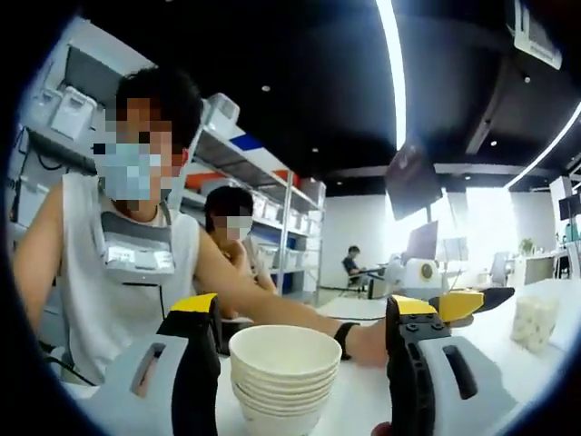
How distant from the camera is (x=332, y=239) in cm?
506.9

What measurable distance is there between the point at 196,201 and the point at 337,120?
2364 millimetres

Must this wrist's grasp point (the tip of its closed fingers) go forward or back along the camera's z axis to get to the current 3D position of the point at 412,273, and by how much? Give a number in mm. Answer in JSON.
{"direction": "forward", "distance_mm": 110}

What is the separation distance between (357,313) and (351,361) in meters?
0.314

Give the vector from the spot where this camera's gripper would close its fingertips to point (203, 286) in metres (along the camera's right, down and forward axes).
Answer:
(-0.269, 0.144, 0.305)

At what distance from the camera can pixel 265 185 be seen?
101.41 inches

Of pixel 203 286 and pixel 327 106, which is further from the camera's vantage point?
pixel 327 106

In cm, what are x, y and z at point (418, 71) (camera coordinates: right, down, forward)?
(140.3, -168.2, 153.9)

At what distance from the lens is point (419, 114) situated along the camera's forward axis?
7.533ft

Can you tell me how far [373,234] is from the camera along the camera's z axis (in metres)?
4.601

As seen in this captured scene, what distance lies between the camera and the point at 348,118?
2618 millimetres

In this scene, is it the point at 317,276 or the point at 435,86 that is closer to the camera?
the point at 435,86

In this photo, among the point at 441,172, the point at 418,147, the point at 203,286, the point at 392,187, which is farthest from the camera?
the point at 441,172

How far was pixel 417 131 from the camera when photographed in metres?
2.695

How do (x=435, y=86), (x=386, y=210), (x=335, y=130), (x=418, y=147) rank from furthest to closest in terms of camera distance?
(x=386, y=210) → (x=335, y=130) → (x=435, y=86) → (x=418, y=147)

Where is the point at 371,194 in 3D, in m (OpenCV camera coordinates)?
(1.889, -0.431, 4.952)

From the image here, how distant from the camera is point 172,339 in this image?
0.188 feet

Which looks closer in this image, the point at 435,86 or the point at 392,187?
the point at 392,187

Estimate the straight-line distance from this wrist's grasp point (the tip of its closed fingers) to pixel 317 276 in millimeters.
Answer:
4001

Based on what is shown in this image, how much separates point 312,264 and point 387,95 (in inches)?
123.14

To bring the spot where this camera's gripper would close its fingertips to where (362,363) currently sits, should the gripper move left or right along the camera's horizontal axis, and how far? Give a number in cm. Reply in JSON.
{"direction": "right", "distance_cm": 9.1}

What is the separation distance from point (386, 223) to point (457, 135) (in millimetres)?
2771

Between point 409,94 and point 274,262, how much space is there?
2.869 meters

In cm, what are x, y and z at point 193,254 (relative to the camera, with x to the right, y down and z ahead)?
(-27.7, 11.3, 43.1)

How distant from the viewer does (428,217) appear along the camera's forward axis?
884 mm

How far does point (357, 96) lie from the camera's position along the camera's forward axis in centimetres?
215.9

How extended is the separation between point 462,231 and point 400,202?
4209 mm
